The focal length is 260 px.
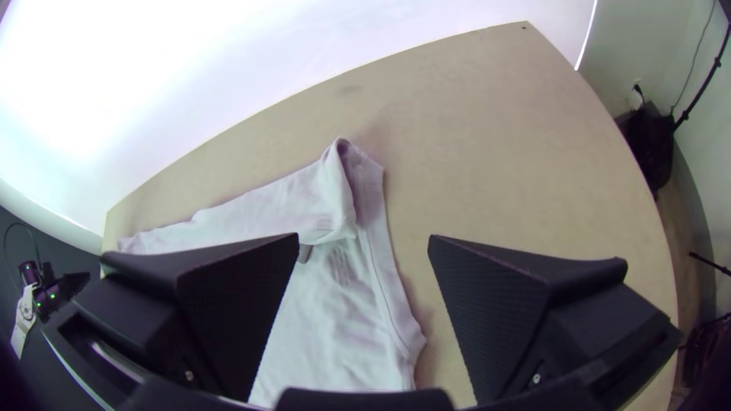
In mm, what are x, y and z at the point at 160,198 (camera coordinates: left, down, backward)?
(421, 51, -419)

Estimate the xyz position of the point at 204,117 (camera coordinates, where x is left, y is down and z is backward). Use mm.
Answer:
(288, -101, -401)

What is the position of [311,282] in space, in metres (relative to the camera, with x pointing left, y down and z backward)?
(0.054, 0.113, -0.252)

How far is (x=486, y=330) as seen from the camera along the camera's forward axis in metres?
0.07

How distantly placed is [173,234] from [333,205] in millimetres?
315

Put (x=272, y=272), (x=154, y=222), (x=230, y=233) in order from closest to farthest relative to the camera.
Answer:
1. (x=272, y=272)
2. (x=230, y=233)
3. (x=154, y=222)

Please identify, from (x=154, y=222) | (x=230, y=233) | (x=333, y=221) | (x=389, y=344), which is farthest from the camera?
(x=154, y=222)

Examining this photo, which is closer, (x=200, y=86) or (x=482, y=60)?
(x=482, y=60)

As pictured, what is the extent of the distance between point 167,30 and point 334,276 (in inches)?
15.46

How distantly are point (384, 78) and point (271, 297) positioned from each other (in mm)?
314

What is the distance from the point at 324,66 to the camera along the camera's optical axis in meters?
0.38

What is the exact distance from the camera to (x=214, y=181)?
37.0cm

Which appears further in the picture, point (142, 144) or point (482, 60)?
point (142, 144)

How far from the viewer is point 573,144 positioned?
21.7 centimetres

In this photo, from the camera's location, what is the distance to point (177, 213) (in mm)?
377

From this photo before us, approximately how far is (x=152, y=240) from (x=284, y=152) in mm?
351

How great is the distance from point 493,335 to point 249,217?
1.031 ft

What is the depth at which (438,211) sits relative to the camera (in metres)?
0.24

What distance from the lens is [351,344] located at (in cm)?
21.2

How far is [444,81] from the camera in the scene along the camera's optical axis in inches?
12.00

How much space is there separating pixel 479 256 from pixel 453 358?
18.0 cm

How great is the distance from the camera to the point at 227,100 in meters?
0.39

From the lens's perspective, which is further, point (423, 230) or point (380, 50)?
point (380, 50)
